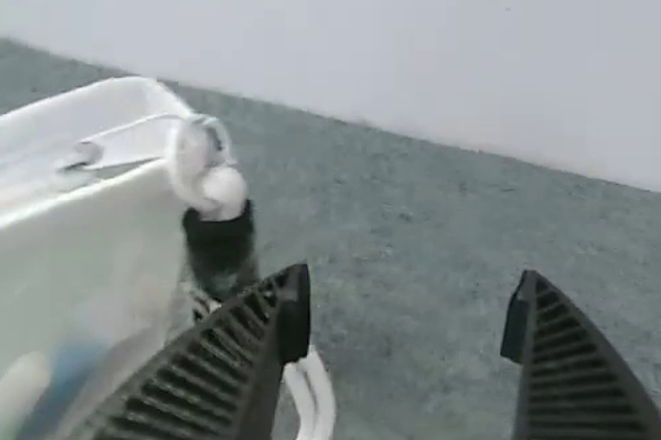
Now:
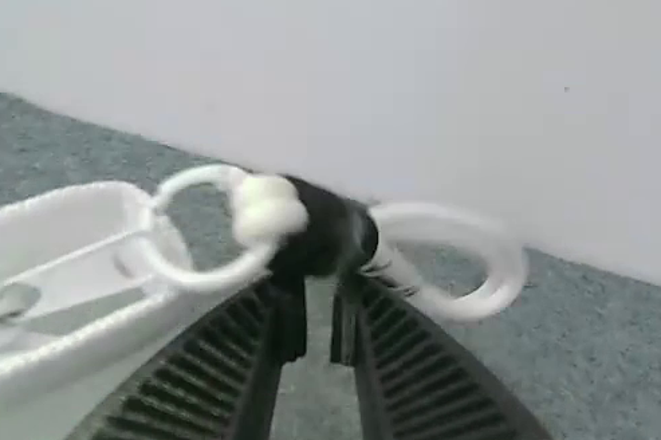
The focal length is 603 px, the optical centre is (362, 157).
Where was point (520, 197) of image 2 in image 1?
[509, 113]
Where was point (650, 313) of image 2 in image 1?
[631, 211]
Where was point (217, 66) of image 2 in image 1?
[212, 0]
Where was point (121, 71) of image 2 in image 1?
[119, 11]
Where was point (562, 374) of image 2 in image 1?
[547, 266]
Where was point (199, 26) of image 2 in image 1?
out of view
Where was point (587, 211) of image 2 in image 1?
[573, 122]
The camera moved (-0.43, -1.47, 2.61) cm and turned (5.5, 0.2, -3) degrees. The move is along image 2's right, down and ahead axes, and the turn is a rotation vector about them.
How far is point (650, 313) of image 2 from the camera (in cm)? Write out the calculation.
Same point in image 1: (631, 211)
Lens distortion: small
Corrected for the turn = (631, 211) rotated by (-5.5, -0.2, 3) degrees = (628, 284)
Parallax in y = 284 - 313 = -29 px
Pixels from centre = 284 - 157 = 127 px
Depth = (focal length · move down - pixels from centre · move ahead) / parallax = (603 · (-1.47) - 127 · 2.61) / (-29) = (-886.41 - 331.47) / (-29) = -1217.88 / (-29) = 42.0 cm
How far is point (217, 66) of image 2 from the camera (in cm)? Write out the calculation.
Same point in image 1: (212, 0)
Lens distortion: small
Corrected for the turn = (212, 0) rotated by (-5.5, -0.2, 3) degrees = (220, 53)
Parallax in y = 53 - 66 = -13 px
Pixels from centre = 53 - 157 = -104 px
Depth = (focal length · move down - pixels from centre · move ahead) / parallax = (603 · (-1.47) - (-104) · 2.61) / (-13) = (-886.41 - (-271.44)) / (-13) = -614.97 / (-13) = 47.3 cm
